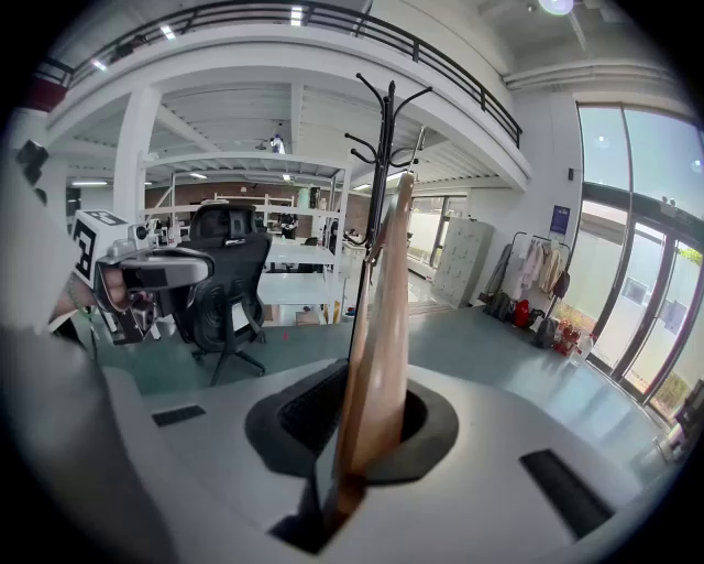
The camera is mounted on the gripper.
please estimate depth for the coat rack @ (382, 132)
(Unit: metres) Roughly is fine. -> 0.52 m
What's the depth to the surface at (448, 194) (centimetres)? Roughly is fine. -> 391 cm
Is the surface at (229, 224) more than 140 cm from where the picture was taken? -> Nope
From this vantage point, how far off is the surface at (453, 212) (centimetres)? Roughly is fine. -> 397 cm
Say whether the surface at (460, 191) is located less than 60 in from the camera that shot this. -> Nope
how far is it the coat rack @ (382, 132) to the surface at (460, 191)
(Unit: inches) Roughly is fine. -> 170 in
